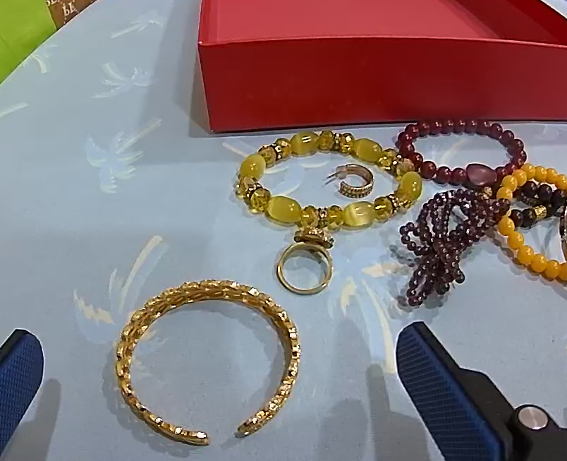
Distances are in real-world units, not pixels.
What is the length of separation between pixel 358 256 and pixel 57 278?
0.118 m

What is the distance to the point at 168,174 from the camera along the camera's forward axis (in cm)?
19.3

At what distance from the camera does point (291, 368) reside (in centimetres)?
13.0

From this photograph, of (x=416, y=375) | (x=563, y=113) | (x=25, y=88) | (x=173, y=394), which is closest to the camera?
(x=416, y=375)

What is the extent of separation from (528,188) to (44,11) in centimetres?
38.6

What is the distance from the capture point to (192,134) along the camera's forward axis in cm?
21.2

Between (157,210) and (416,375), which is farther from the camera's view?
(157,210)

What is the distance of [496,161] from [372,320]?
115 millimetres

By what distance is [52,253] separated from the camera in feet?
0.529

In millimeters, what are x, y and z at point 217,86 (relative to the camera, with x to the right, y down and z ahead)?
(-29, -66, 190)

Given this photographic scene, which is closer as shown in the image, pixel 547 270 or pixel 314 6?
pixel 547 270

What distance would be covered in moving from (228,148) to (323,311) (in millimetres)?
96

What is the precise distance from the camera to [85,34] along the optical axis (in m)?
0.301

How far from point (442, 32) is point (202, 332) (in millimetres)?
290

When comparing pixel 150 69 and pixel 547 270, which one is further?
pixel 150 69

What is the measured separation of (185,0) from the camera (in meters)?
0.345

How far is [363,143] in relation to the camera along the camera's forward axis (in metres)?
0.200

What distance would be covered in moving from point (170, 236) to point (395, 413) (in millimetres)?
108

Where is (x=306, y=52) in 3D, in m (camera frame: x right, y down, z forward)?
(0.012, -0.078, 0.180)

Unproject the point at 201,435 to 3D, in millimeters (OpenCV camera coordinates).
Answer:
(-22, 60, 116)

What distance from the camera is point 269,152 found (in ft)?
0.642

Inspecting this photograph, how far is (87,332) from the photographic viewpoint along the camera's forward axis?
0.459ft

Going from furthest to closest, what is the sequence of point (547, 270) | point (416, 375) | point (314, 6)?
point (314, 6), point (547, 270), point (416, 375)
